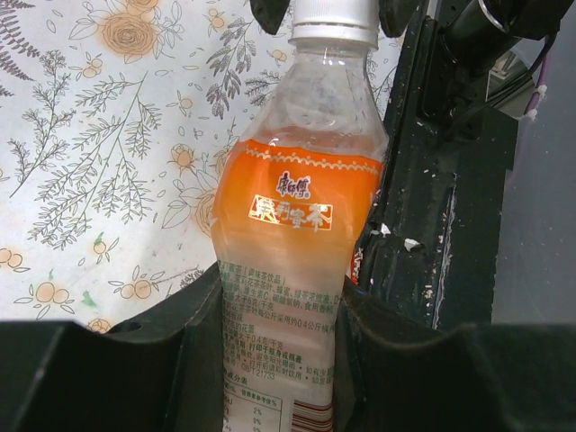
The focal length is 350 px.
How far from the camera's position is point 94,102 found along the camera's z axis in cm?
27.0

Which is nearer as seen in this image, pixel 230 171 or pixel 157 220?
pixel 230 171

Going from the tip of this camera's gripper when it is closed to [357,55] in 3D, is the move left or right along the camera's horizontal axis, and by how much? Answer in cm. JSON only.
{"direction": "right", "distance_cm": 2.7}

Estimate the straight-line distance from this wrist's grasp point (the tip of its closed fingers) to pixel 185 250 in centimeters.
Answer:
13.0

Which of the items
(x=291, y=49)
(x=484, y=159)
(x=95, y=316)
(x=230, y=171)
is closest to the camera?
(x=230, y=171)

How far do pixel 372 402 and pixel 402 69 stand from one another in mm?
368

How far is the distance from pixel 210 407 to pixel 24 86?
0.284m

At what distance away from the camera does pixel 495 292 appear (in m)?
0.316

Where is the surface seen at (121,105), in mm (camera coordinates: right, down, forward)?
(-125, -89, 275)

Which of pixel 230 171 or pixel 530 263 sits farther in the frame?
pixel 530 263

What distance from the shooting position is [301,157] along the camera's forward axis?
3.89 inches

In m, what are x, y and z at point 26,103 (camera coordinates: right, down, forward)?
(-0.188, -0.085, 0.258)

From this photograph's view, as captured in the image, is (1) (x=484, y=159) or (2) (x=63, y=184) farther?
(1) (x=484, y=159)

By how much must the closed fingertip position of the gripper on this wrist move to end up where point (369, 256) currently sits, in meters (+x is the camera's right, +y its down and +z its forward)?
(0.077, 0.014, 0.153)

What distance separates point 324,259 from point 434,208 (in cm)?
26.8

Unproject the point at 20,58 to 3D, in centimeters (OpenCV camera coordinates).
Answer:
(-19.8, -12.3, 26.5)

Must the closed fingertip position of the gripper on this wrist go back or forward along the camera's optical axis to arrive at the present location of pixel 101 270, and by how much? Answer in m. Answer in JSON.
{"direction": "forward", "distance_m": 0.093}

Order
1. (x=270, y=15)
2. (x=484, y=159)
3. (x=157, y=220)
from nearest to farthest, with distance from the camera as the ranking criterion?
1. (x=270, y=15)
2. (x=157, y=220)
3. (x=484, y=159)

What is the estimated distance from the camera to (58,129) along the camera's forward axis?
259mm

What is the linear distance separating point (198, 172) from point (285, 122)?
0.182m

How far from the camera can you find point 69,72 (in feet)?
0.891

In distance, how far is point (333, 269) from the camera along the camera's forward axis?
0.307ft

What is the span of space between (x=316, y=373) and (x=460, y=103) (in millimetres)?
350

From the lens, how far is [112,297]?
0.240m

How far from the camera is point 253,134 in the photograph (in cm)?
10.9

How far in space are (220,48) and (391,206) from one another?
0.208 m

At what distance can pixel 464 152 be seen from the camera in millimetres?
349
